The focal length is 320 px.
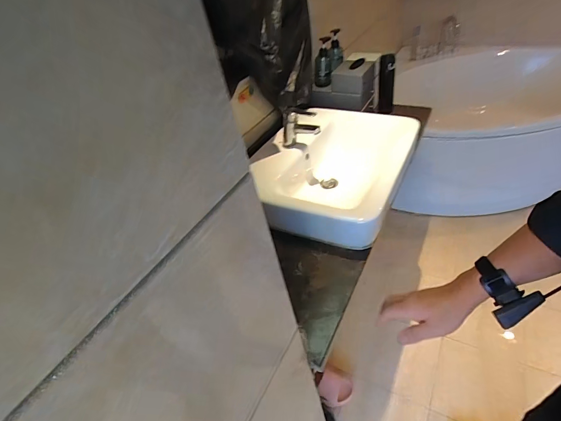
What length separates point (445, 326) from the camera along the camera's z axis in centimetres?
44.8

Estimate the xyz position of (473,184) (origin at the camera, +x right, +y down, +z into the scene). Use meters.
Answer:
(1.002, -0.134, 1.544)

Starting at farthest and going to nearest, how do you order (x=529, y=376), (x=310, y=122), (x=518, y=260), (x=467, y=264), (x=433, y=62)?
(x=433, y=62)
(x=467, y=264)
(x=529, y=376)
(x=310, y=122)
(x=518, y=260)

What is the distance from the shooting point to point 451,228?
1642mm

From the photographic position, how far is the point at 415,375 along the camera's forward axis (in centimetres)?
116.0

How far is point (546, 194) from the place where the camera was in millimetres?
1542

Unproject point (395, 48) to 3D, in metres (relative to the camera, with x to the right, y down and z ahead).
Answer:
(0.880, -1.231, 2.321)

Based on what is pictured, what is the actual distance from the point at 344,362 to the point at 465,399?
0.44 metres

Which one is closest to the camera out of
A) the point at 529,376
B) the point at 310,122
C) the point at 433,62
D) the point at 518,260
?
the point at 518,260

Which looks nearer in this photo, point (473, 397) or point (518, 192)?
point (473, 397)

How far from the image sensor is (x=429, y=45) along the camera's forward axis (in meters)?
2.01

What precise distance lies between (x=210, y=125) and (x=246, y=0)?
67.3 cm

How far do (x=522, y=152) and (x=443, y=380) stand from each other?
109.9 cm

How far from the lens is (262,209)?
33.5cm

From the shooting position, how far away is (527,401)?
40.00 inches

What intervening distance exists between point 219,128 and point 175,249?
9.9cm

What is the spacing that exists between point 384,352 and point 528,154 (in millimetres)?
1157

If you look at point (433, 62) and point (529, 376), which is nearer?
point (529, 376)

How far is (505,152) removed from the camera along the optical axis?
140.8cm

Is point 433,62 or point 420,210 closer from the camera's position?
point 420,210

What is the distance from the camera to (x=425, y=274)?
153.4 cm

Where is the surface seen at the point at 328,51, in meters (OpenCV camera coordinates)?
(0.182, -0.599, 1.175)

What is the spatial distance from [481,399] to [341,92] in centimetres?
121.7
